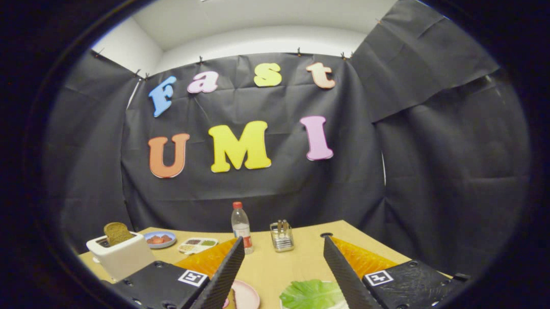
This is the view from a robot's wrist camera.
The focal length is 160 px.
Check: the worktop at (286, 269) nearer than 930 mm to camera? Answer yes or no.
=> Yes
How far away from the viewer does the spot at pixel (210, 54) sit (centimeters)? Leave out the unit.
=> 109.4
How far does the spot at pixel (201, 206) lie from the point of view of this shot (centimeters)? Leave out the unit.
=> 86.3
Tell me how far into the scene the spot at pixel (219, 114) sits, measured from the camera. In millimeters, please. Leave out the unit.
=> 986
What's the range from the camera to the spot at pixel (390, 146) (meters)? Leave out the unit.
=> 0.825
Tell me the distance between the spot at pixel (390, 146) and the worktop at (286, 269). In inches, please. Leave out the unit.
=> 36.8
